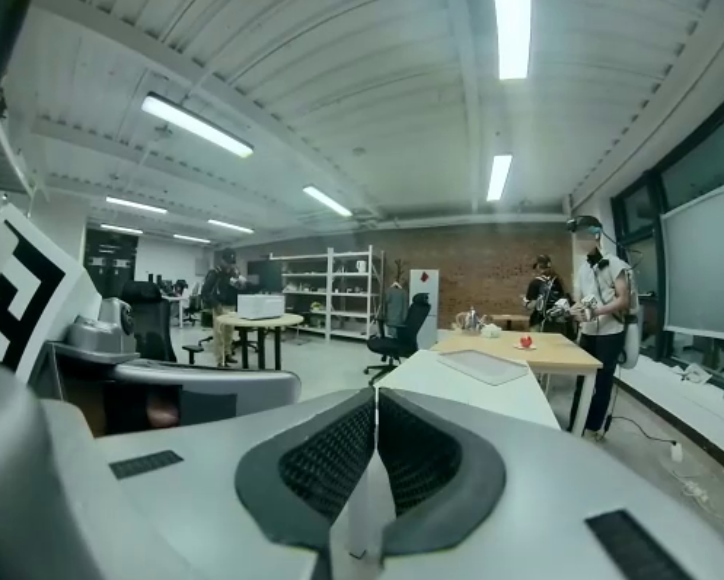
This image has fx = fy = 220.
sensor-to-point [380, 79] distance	4.6 feet.
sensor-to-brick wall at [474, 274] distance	12.9 feet.
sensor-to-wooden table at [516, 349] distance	4.0 feet.
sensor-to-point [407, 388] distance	2.5 feet.
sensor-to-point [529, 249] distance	11.3 feet.
